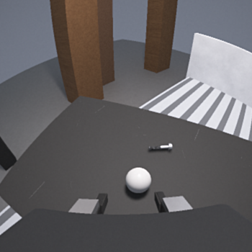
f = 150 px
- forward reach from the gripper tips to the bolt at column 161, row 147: 169 mm
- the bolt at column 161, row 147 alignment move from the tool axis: Right 63 mm and up 37 mm
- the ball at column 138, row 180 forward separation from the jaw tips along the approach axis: 83 mm
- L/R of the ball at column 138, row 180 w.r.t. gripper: Right
